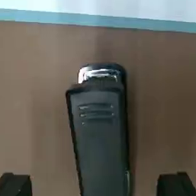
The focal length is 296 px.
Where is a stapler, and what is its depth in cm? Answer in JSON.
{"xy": [99, 148], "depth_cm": 17.6}
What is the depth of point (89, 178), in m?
0.18
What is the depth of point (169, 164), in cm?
25.7
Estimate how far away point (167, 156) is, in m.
0.26
